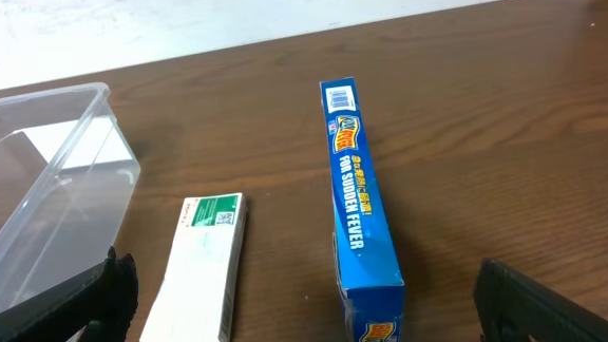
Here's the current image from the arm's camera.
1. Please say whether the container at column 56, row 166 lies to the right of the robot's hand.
No
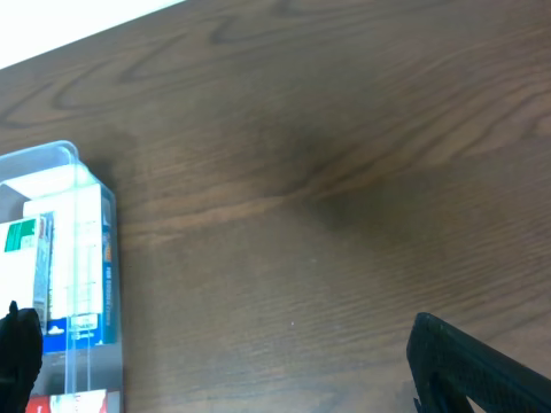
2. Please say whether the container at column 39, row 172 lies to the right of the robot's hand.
No
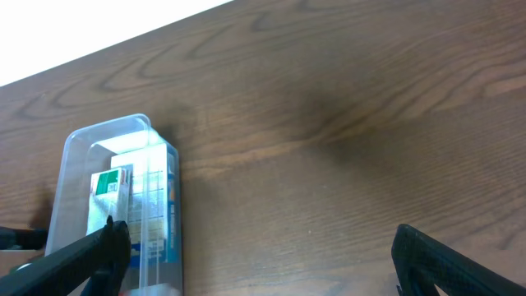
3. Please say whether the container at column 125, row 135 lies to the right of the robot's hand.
No
